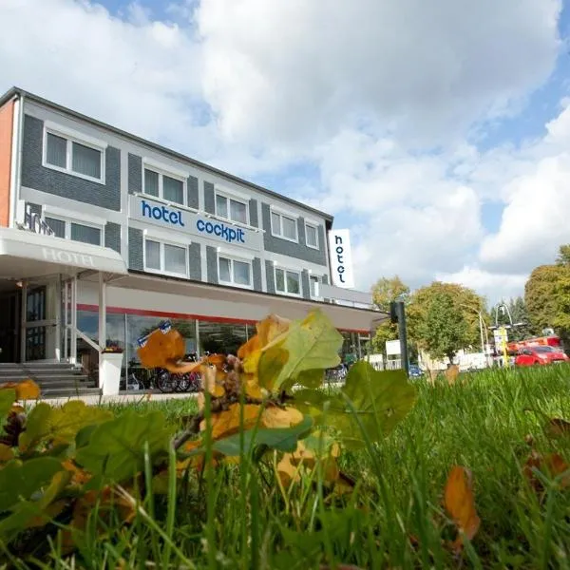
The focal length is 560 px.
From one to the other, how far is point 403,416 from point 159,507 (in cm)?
41

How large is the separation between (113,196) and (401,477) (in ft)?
63.5

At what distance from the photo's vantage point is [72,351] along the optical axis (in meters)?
14.1

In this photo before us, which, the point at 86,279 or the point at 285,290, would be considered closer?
the point at 86,279

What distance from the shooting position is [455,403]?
229 cm

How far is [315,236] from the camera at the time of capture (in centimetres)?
2856

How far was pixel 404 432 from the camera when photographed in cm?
154

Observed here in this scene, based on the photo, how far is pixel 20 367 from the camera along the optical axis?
13.3m

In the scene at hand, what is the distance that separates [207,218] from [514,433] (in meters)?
21.4

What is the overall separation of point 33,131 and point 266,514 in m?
18.5

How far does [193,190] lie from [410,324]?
3114 cm

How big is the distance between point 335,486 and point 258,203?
81.5 feet

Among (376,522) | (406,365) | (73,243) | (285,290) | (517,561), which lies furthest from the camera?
(285,290)

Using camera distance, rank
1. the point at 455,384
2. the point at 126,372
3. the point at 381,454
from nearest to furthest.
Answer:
the point at 381,454 → the point at 455,384 → the point at 126,372

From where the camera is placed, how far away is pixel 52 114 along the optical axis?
695 inches

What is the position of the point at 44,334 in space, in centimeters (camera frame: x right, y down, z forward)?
(-632, 131, 1477)

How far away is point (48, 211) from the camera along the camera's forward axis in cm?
1695

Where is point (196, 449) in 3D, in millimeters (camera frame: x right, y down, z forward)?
(-115, 214, 732)

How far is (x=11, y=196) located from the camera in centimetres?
1617

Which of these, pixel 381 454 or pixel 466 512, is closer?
pixel 466 512

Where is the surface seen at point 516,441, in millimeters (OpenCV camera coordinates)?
(553, 373, 1346)

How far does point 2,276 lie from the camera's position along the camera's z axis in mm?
14664

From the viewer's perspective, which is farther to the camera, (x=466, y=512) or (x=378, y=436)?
(x=378, y=436)
